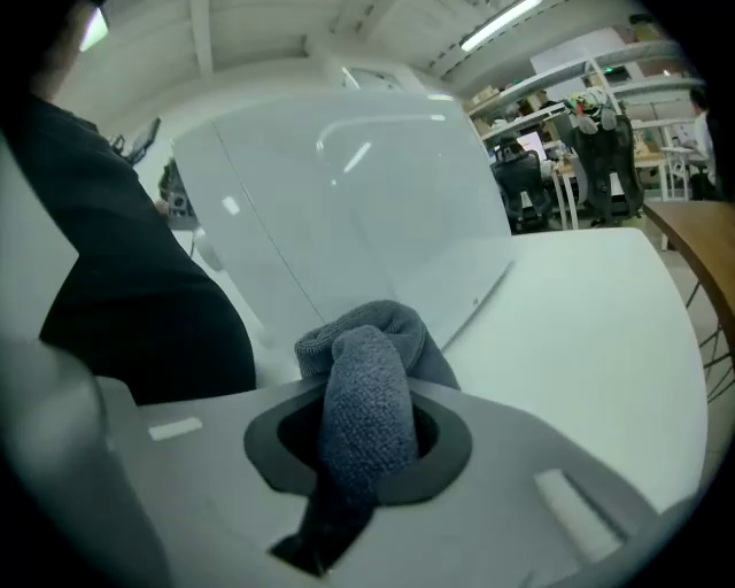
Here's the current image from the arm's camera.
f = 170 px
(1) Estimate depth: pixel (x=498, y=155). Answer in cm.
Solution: 113.6
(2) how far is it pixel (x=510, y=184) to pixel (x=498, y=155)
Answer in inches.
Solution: 11.9
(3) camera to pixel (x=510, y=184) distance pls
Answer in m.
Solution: 1.163
